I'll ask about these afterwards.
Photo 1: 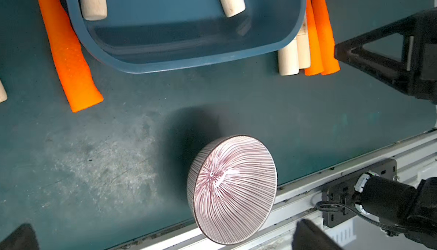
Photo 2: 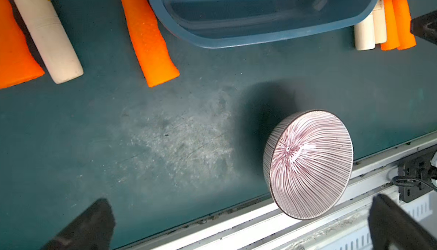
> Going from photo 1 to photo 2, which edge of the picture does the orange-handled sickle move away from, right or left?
left
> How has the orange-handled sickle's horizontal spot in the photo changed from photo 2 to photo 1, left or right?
left
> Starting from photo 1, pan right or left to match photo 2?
left
